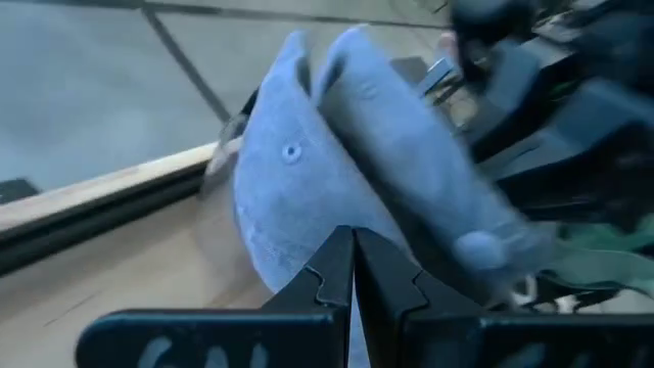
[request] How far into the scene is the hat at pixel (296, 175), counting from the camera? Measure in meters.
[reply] 0.110 meters.
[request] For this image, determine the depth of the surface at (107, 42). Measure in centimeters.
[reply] 145.7 centimeters.
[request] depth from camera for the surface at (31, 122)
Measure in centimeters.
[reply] 109.2 centimeters.
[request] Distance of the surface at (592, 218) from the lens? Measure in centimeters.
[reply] 13.4 centimeters.
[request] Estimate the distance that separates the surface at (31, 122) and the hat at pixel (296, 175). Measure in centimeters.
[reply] 140.7 centimeters.
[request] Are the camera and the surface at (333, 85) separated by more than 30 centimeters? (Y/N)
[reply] N.
